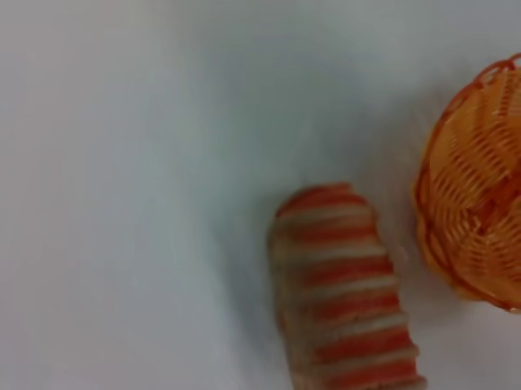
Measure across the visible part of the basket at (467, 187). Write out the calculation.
Real size ~ 11.2 cm
Edges: (467, 85), (467, 297)
Apparent size = 297 - 85 = 212 px
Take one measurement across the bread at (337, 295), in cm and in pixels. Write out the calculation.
Real size ~ 5.9 cm
Edges: (276, 311), (397, 280)
Apparent size = sqrt((397 - 276)**2 + (311 - 280)**2) = 125 px
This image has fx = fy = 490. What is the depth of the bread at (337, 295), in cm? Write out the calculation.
Depth = focal length * real size / apparent size = 490 * 5.9 / 125 = 23.1 cm
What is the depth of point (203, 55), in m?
0.282
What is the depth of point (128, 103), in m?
0.259
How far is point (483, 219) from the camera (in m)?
0.287
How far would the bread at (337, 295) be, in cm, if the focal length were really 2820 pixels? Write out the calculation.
Depth = focal length * real size / apparent size = 2820 * 5.9 / 125 = 133.1 cm
